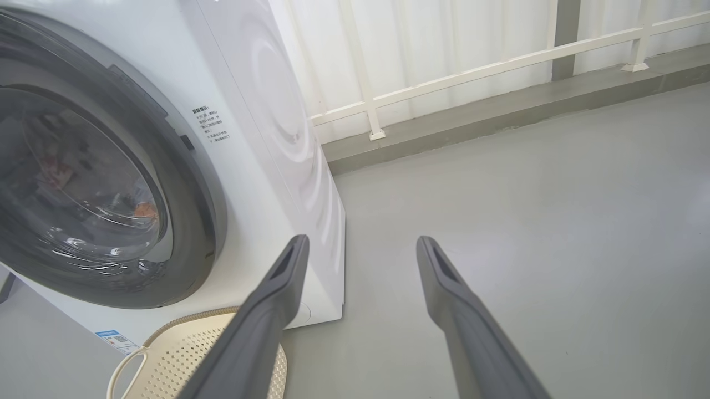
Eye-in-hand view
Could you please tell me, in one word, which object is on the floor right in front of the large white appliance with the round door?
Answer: Basket
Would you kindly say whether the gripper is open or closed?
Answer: It is open.
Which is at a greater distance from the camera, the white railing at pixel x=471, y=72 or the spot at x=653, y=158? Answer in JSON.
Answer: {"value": "white railing at pixel x=471, y=72"}
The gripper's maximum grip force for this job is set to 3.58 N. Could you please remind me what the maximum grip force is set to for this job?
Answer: 3.58 N
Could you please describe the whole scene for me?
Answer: A white front-loading washing machine with a dark round door stands on the left, with a cream perforated basket on the floor in front of it. The floor is smooth and grey, and a white railing runs along a low grey ledge at the back. Two grey gripper fingers reach in from the bottom of the view.
